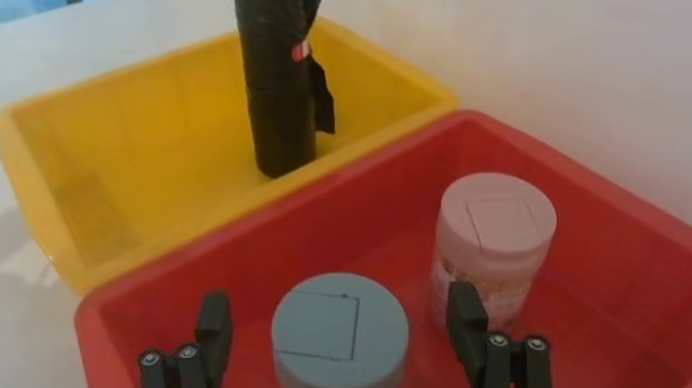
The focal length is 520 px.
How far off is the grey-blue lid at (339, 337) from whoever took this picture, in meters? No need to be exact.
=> 0.18 meters
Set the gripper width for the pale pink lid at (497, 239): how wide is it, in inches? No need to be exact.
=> 2 inches
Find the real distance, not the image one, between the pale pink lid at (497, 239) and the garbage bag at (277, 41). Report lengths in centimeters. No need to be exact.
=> 16 centimeters
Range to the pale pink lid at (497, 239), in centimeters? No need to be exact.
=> 21 centimeters
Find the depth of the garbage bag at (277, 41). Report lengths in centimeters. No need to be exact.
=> 29 centimeters
